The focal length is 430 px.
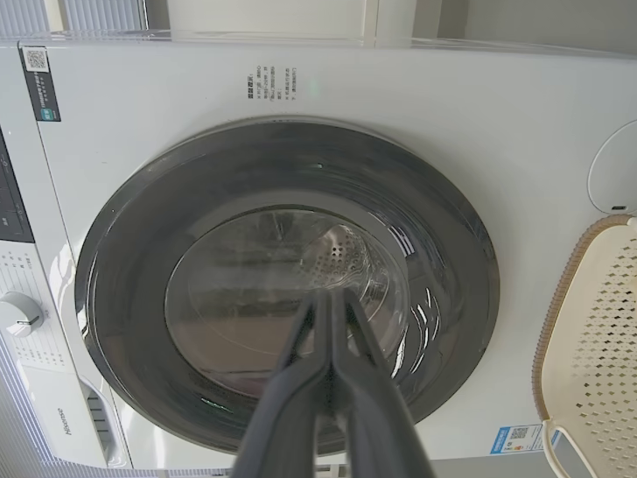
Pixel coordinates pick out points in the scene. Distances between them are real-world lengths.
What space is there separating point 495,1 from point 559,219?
62.1 cm

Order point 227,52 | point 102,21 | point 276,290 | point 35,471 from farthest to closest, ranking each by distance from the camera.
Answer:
point 35,471, point 102,21, point 276,290, point 227,52

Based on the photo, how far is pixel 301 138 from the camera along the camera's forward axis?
1.164 feet

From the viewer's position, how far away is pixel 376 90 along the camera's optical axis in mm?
385

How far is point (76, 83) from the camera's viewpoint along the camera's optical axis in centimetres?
36.4

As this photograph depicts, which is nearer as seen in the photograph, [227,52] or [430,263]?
[227,52]

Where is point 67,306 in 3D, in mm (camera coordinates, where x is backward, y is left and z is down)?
(-489, 286, 78)

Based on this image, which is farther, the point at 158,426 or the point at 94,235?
the point at 158,426

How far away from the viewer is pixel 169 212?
391mm

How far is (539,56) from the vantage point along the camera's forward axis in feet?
1.250

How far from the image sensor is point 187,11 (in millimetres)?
1061

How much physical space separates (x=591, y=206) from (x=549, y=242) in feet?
0.185

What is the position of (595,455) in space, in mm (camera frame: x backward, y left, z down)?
(-463, -301, 236)

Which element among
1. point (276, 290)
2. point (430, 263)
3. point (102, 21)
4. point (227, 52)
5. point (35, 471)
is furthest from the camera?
point (35, 471)

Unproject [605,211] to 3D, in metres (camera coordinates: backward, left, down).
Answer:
(-0.461, -0.311, -0.029)

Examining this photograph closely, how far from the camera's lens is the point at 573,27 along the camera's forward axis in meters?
0.628

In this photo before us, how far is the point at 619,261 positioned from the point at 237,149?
407 millimetres

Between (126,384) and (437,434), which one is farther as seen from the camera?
(437,434)

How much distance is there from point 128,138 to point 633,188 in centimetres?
51.4

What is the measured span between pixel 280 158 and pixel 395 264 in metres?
0.191

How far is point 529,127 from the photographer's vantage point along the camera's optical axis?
41.0cm

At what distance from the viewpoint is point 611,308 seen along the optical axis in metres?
0.486

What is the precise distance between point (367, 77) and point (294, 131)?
8.6 cm
